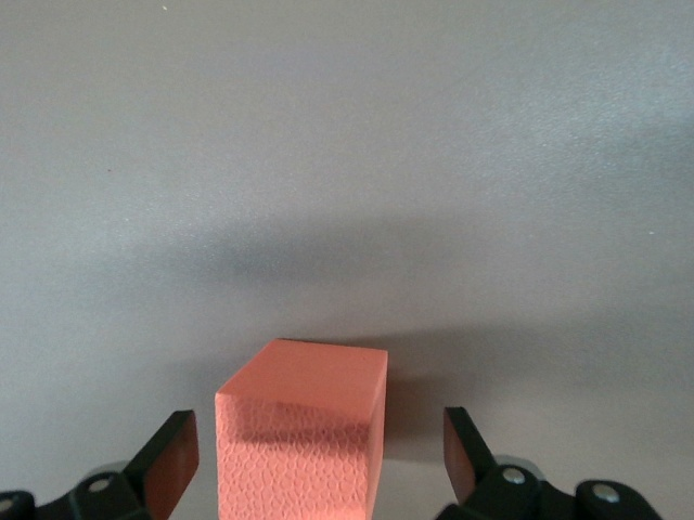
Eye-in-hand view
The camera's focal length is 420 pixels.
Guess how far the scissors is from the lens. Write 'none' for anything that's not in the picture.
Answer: none
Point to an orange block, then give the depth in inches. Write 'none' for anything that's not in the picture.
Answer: (303,433), 6.0 in
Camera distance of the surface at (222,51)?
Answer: 7.7 in
